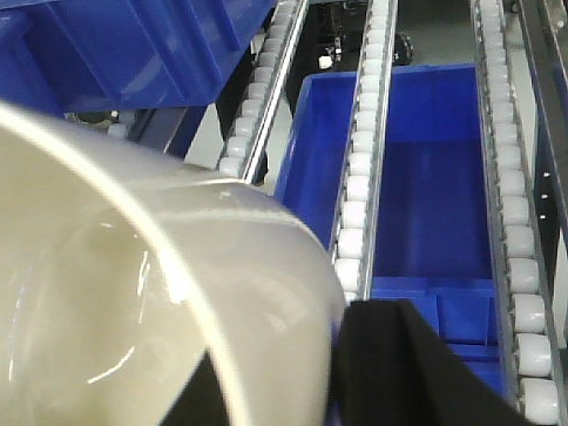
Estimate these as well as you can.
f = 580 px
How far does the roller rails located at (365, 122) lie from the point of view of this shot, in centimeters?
I'd say 66.5 cm.
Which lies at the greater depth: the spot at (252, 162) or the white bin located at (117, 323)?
The spot at (252, 162) is more distant.
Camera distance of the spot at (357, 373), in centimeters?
8.7 cm, roughly.
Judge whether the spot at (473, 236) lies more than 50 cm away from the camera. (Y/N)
Y
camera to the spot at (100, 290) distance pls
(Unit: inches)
Looks like 7.1 in.
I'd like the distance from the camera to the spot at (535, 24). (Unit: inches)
Its depth is about 29.1 in.
